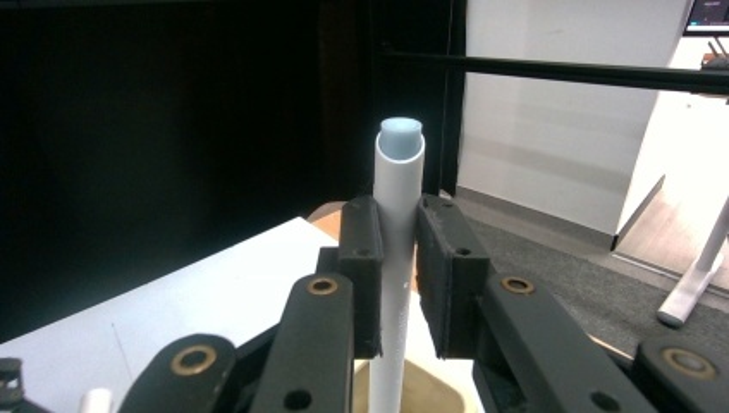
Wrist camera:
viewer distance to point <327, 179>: 1474 mm
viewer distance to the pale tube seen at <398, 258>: 109 mm
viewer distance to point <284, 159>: 1314 mm
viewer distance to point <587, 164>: 1438 mm
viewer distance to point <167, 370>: 54 mm
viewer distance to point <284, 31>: 1154 mm
